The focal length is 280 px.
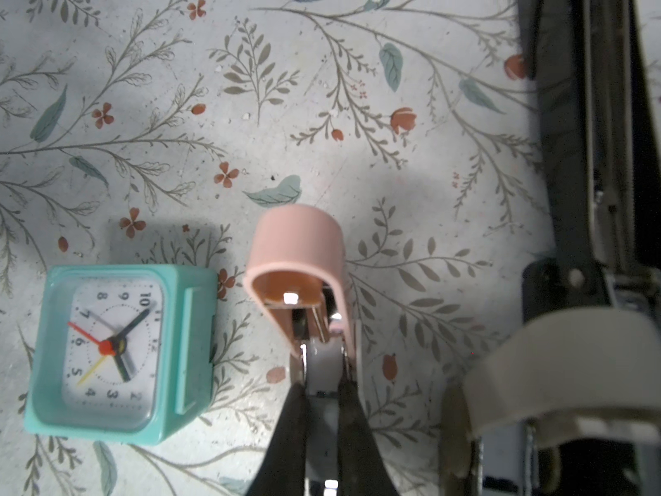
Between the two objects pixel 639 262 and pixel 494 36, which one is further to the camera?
pixel 494 36

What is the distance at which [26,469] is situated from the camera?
0.134 m

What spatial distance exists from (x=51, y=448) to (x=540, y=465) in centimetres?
20.7

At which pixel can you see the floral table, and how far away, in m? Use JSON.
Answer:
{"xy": [328, 107], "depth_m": 0.133}

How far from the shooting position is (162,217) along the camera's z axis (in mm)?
138

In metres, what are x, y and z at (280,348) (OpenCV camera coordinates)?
(-0.023, 0.041, 0.124)

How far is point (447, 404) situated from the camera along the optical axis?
107 mm

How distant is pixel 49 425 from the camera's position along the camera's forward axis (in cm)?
10.1

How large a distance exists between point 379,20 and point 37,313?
0.224 meters

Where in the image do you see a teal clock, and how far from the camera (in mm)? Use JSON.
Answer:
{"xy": [113, 347], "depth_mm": 105}

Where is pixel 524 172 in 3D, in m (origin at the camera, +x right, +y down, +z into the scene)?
(0.081, -0.030, 0.119)

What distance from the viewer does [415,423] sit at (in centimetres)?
11.4

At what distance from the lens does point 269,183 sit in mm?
133

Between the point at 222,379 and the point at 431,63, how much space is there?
166 millimetres

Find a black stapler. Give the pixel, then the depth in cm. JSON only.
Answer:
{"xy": [593, 149], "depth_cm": 9.3}

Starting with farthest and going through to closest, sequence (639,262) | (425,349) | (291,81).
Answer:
(291,81), (425,349), (639,262)

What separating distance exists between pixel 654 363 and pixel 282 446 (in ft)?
0.236

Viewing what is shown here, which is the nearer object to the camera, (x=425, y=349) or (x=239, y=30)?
(x=425, y=349)

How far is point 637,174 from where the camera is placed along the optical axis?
0.090 m

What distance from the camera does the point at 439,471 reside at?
11.1 cm

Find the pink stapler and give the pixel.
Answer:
(298, 245)
